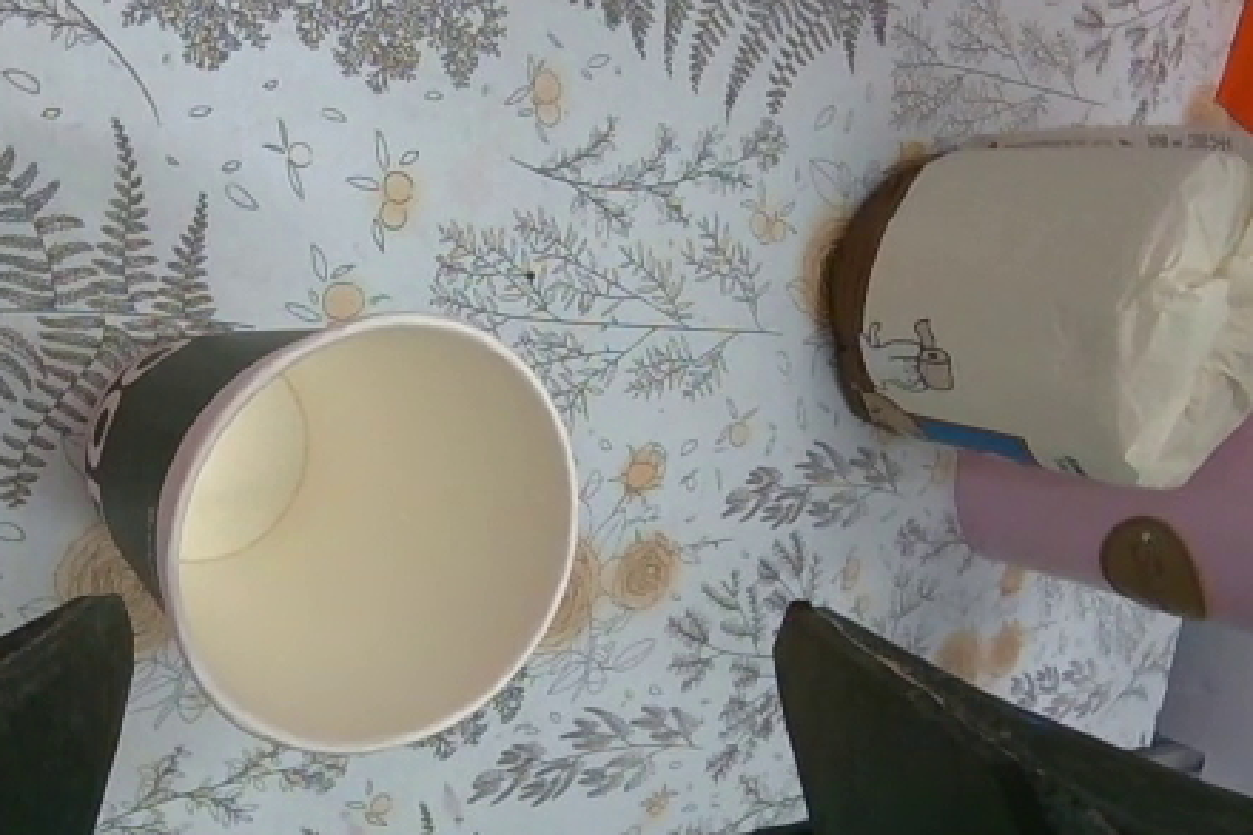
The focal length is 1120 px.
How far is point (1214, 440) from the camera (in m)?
0.391
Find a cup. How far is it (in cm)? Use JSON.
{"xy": [337, 500], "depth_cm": 30.6}
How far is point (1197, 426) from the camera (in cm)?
37.7
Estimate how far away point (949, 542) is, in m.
0.512
